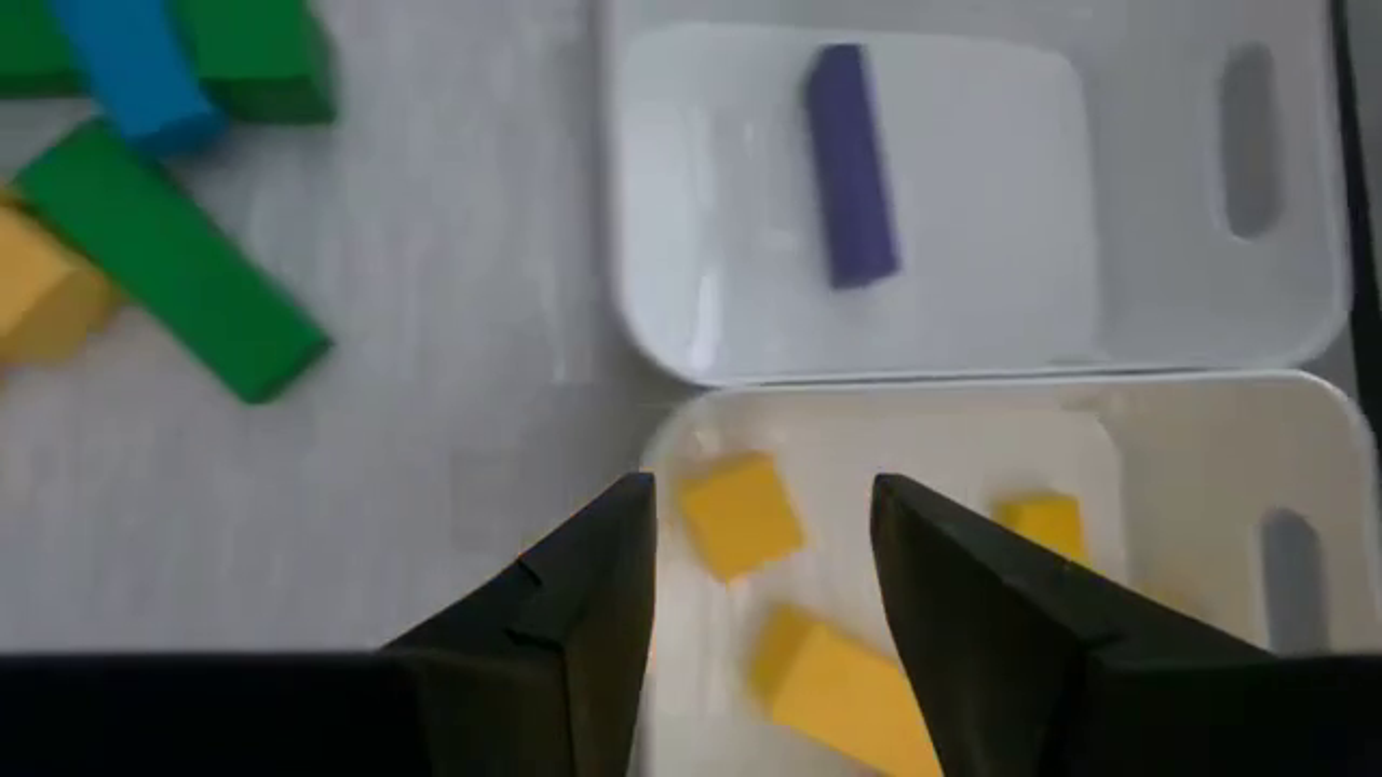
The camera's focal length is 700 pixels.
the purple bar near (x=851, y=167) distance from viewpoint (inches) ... 9
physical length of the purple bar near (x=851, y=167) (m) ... 0.08
